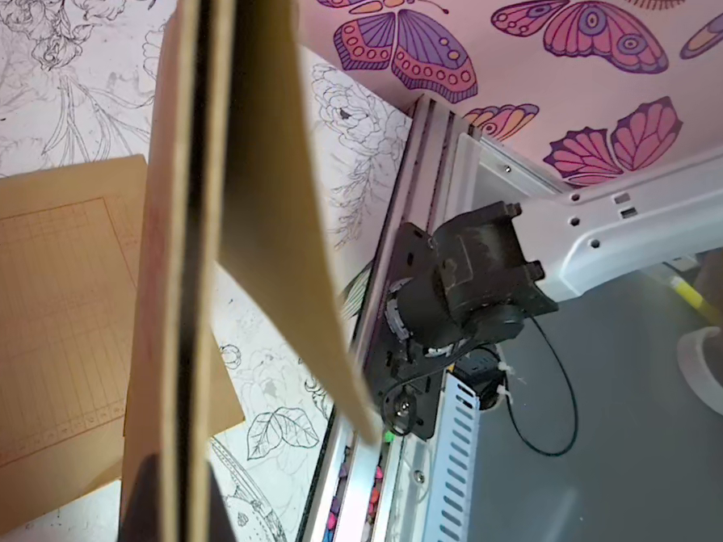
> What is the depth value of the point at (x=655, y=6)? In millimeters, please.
640 millimeters.
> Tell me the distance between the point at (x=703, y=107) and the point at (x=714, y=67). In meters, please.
0.049 meters.
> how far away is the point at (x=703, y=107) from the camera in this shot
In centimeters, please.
72.0 centimeters.
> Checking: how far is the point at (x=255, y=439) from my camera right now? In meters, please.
0.453 meters.
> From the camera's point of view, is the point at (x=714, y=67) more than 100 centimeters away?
No.
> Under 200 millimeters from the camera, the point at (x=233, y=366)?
No.
